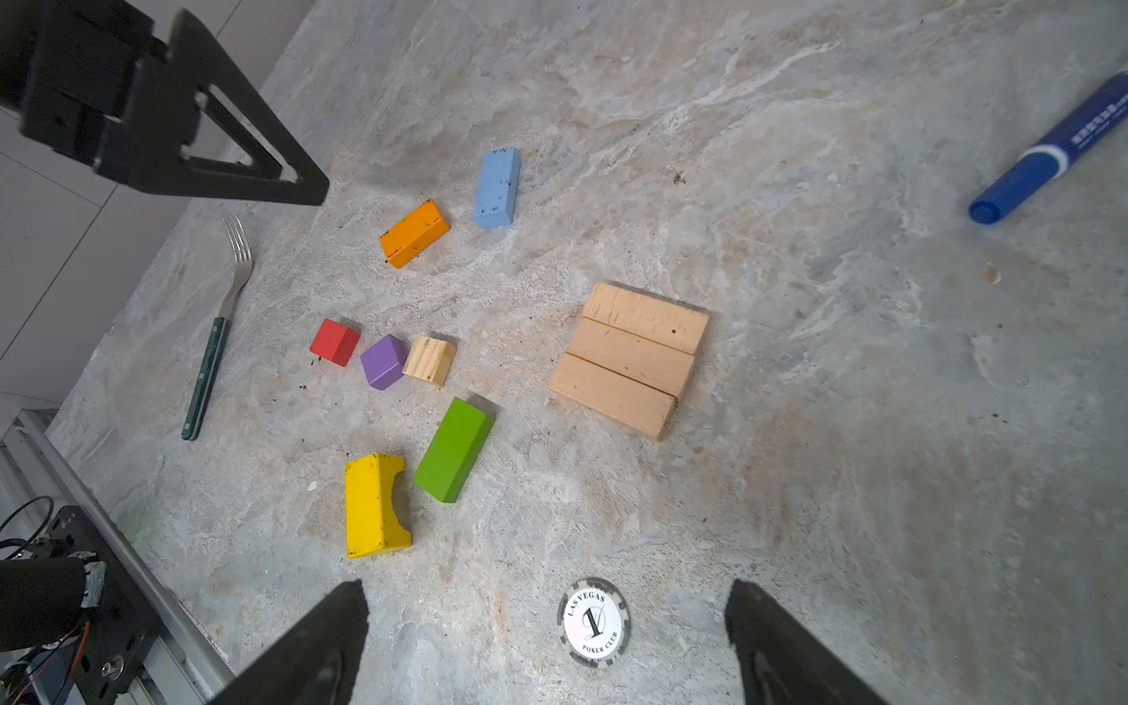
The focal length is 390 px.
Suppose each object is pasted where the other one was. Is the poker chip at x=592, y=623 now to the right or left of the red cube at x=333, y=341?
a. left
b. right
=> a. left
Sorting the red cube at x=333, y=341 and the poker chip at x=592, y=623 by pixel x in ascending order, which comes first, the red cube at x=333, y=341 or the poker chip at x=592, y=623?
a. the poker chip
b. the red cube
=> b. the red cube
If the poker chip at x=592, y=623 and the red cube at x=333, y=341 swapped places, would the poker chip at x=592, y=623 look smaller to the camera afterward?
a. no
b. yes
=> b. yes
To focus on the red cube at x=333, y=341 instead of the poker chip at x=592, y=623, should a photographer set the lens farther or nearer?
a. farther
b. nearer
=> a. farther
